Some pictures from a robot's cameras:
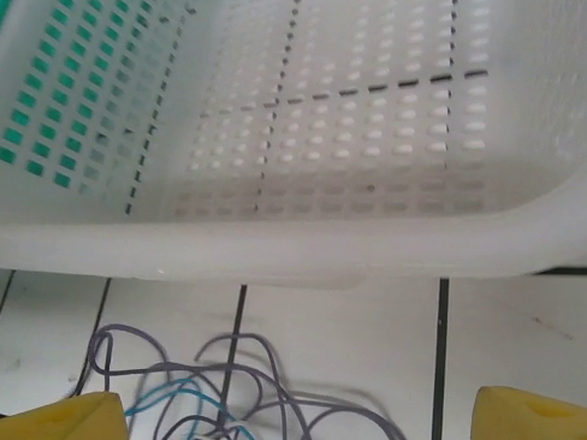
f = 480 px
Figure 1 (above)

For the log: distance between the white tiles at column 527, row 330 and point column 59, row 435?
167 millimetres

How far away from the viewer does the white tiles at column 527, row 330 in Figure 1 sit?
180 millimetres

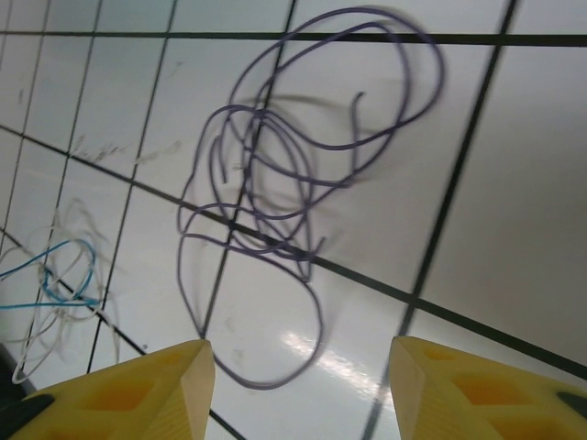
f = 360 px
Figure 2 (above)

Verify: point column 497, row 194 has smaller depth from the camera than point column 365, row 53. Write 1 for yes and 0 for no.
1

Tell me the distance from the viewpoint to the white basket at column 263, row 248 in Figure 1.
120 millimetres

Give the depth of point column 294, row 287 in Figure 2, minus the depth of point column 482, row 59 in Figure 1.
-60 millimetres

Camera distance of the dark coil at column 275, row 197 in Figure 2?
179 millimetres

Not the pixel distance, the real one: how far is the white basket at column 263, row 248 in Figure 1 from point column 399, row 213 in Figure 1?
114 millimetres

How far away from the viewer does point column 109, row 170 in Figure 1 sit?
278 millimetres

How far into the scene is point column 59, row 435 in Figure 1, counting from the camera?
70 millimetres

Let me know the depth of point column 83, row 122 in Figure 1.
264 millimetres

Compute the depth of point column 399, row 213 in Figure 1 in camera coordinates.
218 millimetres

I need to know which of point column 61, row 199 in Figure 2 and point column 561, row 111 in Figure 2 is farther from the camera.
Point column 61, row 199 in Figure 2

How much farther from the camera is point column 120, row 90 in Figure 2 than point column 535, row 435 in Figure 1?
193 millimetres

